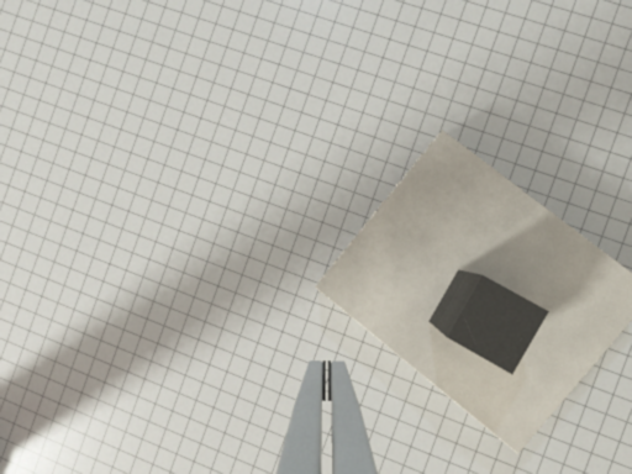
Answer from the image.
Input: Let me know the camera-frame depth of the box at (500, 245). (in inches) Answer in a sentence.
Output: The camera is separated from the box at (500, 245) by 9.9 inches.
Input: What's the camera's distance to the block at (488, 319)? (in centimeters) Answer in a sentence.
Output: The distance from the camera to the block at (488, 319) is 20.9 centimeters.
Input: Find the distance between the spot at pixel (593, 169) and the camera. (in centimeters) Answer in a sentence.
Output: The range from the camera to the spot at pixel (593, 169) is 28.2 centimeters.
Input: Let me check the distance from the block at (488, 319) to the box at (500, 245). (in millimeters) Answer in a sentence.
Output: The actual distance between the block at (488, 319) and the box at (500, 245) is close to 69 millimeters.
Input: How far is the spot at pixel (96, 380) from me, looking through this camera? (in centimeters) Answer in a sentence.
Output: In this image, the depth of the spot at pixel (96, 380) is roughly 30.9 centimeters.
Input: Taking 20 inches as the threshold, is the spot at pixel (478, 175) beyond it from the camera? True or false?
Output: false
